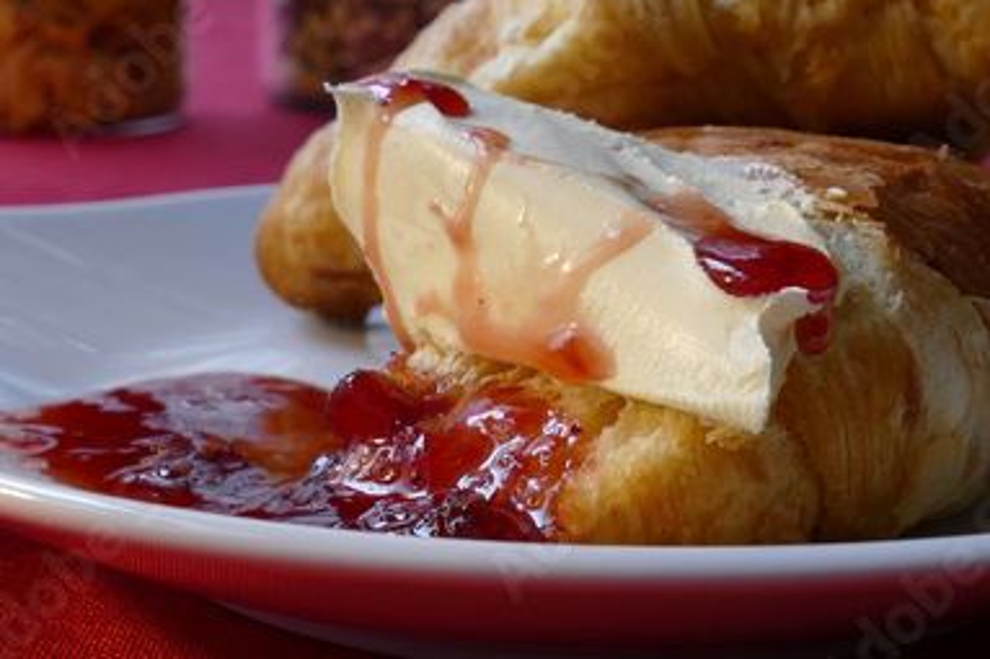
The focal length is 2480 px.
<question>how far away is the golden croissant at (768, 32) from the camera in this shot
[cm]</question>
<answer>The depth is 34.9 cm.</answer>
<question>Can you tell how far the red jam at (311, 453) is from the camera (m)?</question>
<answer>Approximately 0.298 m.</answer>
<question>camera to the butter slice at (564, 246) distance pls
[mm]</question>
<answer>Roughly 269 mm from the viewpoint.</answer>
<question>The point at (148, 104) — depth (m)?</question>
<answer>Roughly 0.539 m.</answer>
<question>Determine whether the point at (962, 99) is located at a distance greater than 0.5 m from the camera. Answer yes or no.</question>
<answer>No.</answer>
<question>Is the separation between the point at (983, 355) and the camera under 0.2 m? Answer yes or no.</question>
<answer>No.</answer>
